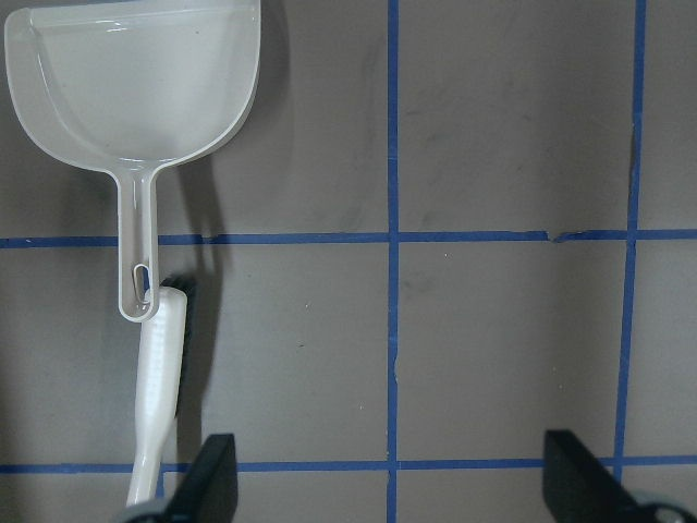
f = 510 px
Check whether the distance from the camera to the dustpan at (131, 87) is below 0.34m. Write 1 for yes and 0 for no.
0

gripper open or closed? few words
Open, jaws wide apart

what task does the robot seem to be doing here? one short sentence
It seems to be a floor-sweeping task, with a white dustpan and brush lying on the tiles.

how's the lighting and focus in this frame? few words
Fairly sharp, soft shadows, slightly dim

